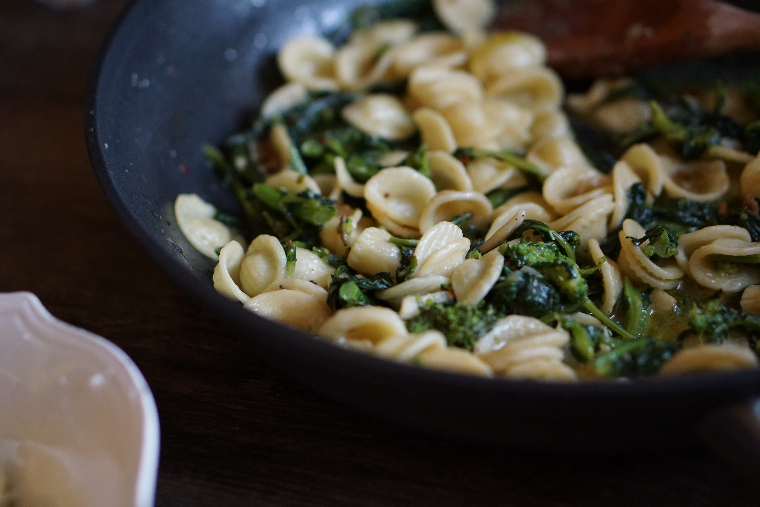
what depth is the broccoli rabe floret seen at <455, 321> at
Give it in m. Use a full sentence.
The z-distance from the camera to the broccoli rabe floret seen at <455, 321> is 0.208 meters.
what depth is point <157, 358> at
Give it in m. Use a full sentence.
The z-distance from the camera to point <157, 358> is 0.236 meters.
what depth is point <213, 33> at
Give it in m. Use a full sentence.
The z-distance from the camera to point <213, 33> is 0.302 meters.
what depth is the green stem seen at <606, 319> at
Give it in m. Use a full sentence.
The z-distance from the camera to the green stem seen at <606, 319> is 0.223 meters.
